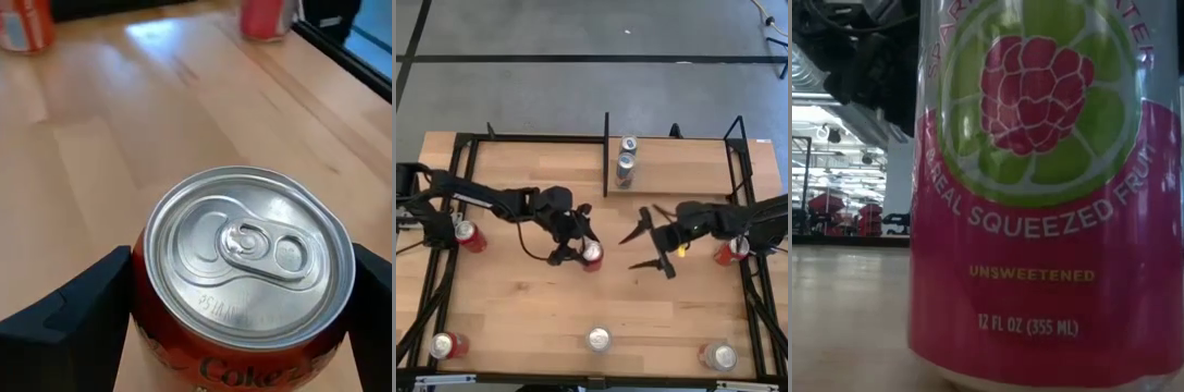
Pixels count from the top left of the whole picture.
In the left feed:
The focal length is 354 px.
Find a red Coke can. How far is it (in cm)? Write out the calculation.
Location: (244, 285)
Edge pixels: (135, 279), (354, 279)
Apparent span = 354 − 135 = 219 px
Real span ≈ 5.4 cm
Distance from the camera = focal length × real span ÷ apparent span = 354 × 5.4 ÷ 219 = 8.7 cm
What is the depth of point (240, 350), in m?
0.085
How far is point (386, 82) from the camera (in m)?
0.384
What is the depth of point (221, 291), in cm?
8.9
